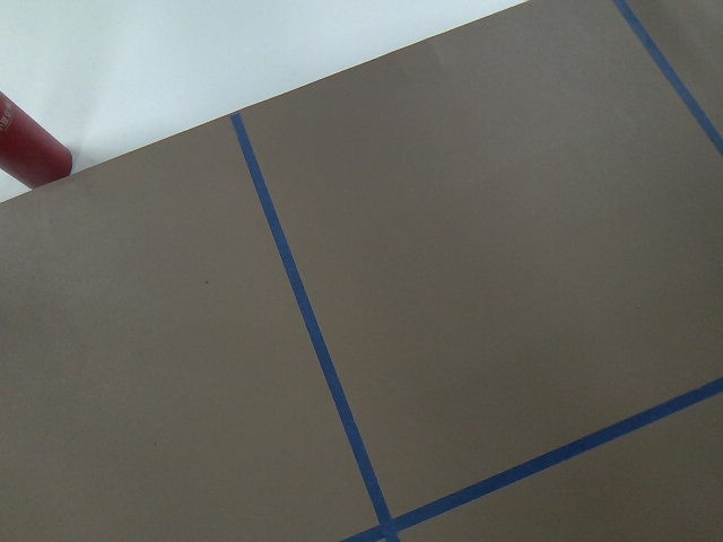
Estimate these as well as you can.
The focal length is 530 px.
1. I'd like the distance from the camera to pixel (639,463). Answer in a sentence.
From where the picture was taken, pixel (639,463) is about 0.41 m away.
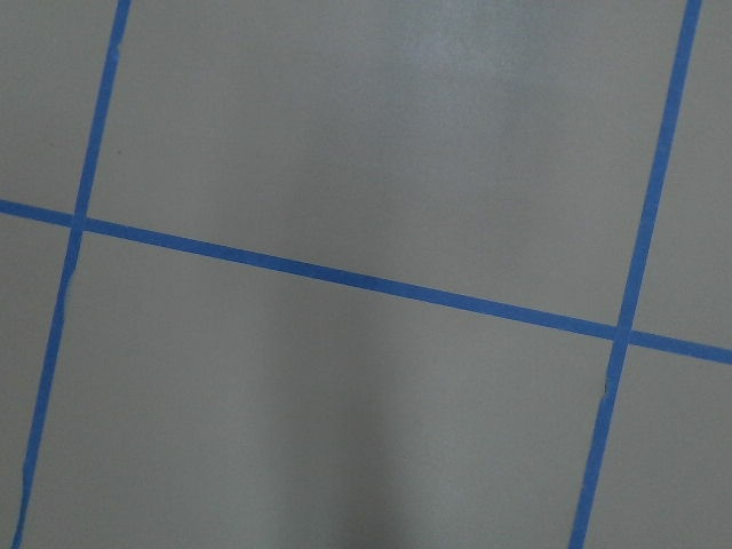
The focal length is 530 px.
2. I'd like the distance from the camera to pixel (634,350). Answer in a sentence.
From where the picture was taken, pixel (634,350) is about 0.37 m away.
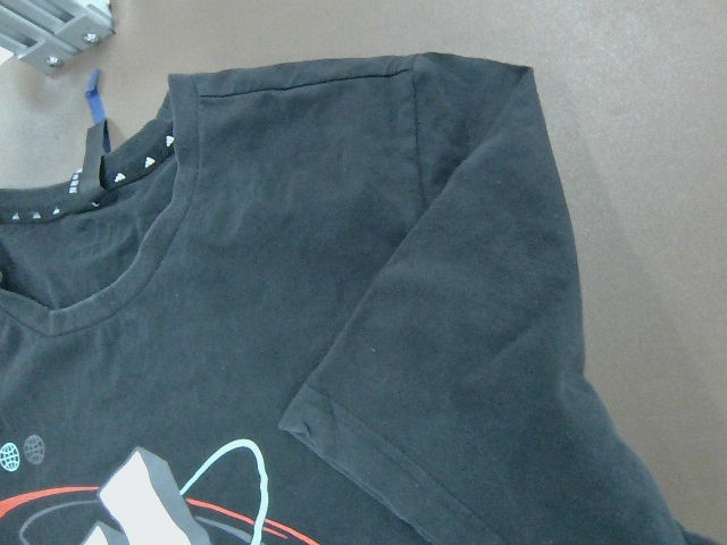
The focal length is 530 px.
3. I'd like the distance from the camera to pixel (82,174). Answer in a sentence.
From where the picture was taken, pixel (82,174) is about 0.32 m away.
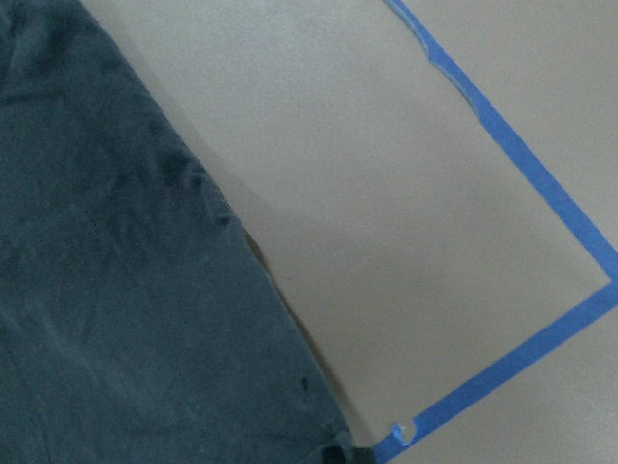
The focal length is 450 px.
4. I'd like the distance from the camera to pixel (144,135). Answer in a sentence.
From where the picture was taken, pixel (144,135) is about 0.24 m away.
